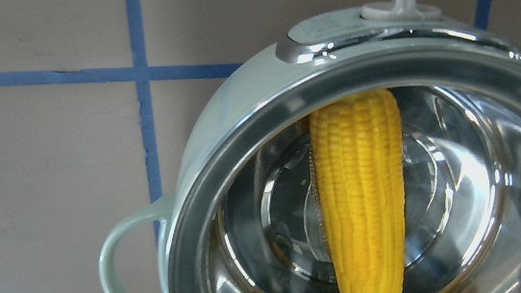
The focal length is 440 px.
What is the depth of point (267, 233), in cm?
31.4
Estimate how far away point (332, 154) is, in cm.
24.9
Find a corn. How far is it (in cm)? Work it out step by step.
Location: (357, 141)
Opposite edges: (323, 220), (403, 212)
Apparent size = √((403 − 323)² + (220 − 212)²) = 80 px
True size ≈ 4.8 cm
Depth = focal length × true size / apparent size = 440 × 4.8 / 80 = 26.4 cm
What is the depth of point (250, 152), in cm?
20.2
